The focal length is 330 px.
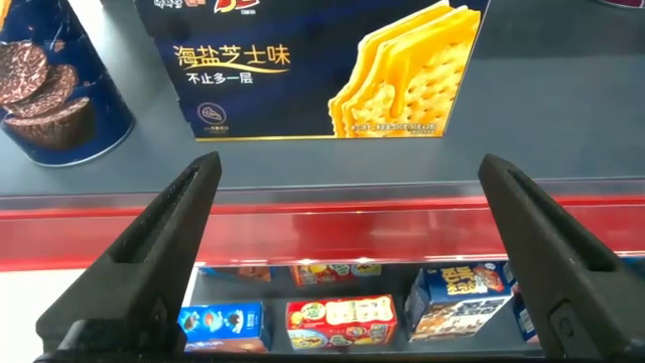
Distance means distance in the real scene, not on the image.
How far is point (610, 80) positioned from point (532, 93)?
6.5cm

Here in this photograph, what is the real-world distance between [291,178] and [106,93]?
0.122 meters

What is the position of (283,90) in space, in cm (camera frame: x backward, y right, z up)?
(-17.9, -2.1, 5.2)

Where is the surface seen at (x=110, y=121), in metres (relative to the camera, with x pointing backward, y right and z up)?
(-0.199, -0.129, 0.039)

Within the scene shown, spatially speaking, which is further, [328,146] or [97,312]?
[328,146]

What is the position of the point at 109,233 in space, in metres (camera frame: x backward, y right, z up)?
(-0.184, -0.119, -0.027)

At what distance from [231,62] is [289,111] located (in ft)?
0.136

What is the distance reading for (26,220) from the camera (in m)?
0.180

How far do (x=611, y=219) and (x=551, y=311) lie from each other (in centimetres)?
14.3

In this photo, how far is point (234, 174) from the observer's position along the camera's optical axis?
0.622 feet

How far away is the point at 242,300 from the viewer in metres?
0.517

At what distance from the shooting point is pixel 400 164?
0.191m

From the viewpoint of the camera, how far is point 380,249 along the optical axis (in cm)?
18.9

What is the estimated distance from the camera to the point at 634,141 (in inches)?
7.87

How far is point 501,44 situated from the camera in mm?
270

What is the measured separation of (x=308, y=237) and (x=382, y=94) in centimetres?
8.9

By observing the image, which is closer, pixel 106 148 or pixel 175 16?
pixel 175 16

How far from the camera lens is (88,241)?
18.6 cm

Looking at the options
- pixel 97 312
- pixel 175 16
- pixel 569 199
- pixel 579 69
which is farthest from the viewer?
pixel 579 69

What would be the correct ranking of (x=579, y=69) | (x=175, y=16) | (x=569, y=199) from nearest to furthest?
(x=175, y=16) → (x=569, y=199) → (x=579, y=69)

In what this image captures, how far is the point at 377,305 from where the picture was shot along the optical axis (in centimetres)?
44.3

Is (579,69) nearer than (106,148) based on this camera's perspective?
No

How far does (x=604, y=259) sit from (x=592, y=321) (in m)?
0.018
